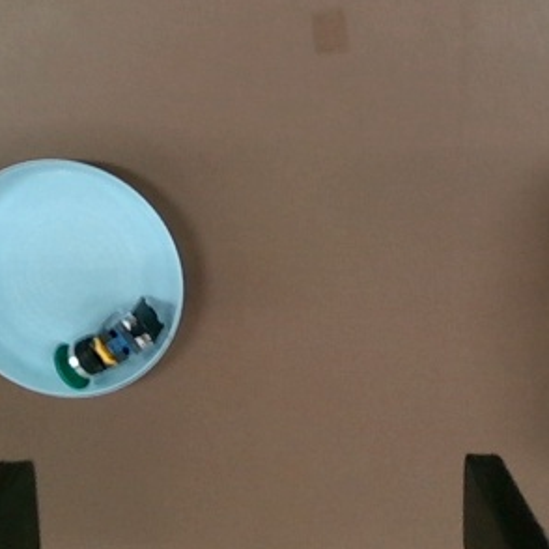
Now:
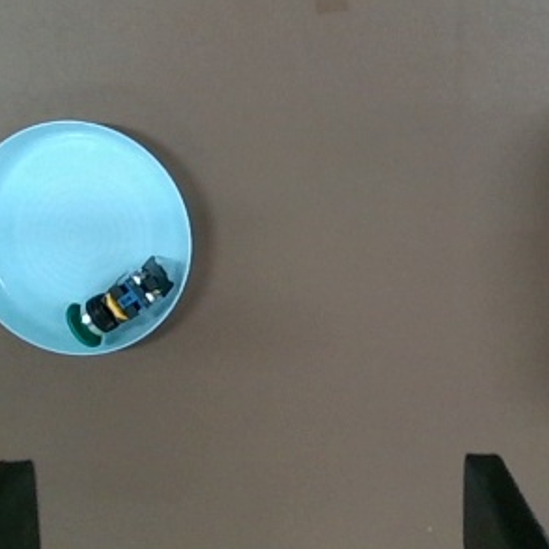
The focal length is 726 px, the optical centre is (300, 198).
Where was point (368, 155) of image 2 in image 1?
[366, 201]
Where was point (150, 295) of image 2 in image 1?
[139, 340]
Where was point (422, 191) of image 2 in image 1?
[421, 238]
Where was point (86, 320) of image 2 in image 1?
[74, 362]
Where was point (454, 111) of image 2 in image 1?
[455, 157]
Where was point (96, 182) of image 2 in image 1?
[84, 221]
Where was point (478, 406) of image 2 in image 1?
[472, 452]
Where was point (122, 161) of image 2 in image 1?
[111, 201]
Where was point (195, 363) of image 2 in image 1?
[185, 404]
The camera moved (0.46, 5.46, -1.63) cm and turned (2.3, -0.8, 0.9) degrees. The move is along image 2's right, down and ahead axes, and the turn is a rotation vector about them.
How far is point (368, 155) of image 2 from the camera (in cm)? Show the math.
Match in image 1: (366, 201)
Lens distortion: small
With the camera's turn undone = (366, 201) rotated by (-2.3, 0.8, -0.9) degrees = (377, 229)
Disparity in y = 229 - 155 = 74 px
Pixels from centre = 229 - 198 = 31 px
Depth = (focal length * move down - pixels from centre * move ahead) / disparity = (726 * 5.46 - 31 * (-1.63)) / 74 = (3963.96 - (-50.53)) / 74 = 4014.49 / 74 = 54.2 cm
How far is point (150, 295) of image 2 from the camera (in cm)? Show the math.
Match in image 1: (139, 340)
Lens distortion: small
With the camera's turn undone = (139, 340) rotated by (-2.3, 0.8, -0.9) degrees = (151, 372)
Disparity in y = 372 - 295 = 77 px
Pixels from centre = 372 - 198 = 174 px
Depth = (focal length * move down - pixels from centre * move ahead) / disparity = (726 * 5.46 - 174 * (-1.63)) / 77 = (3963.96 - (-283.62)) / 77 = 4247.58 / 77 = 55.2 cm
